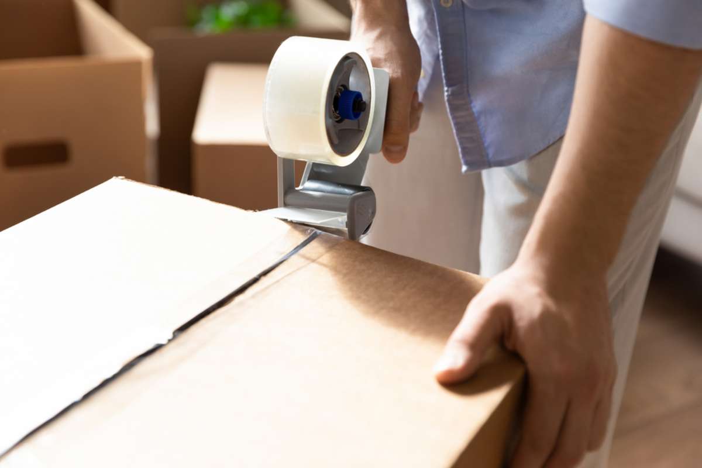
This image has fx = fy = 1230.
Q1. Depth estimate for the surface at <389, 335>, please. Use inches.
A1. around 37.0 in

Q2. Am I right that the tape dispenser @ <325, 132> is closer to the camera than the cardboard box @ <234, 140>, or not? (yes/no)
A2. yes

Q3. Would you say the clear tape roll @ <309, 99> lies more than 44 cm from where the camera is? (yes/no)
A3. yes

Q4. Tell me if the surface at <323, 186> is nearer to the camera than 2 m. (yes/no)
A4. yes

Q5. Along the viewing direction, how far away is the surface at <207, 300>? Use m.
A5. around 0.966 m

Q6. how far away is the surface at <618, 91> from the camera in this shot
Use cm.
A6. around 90.4 cm

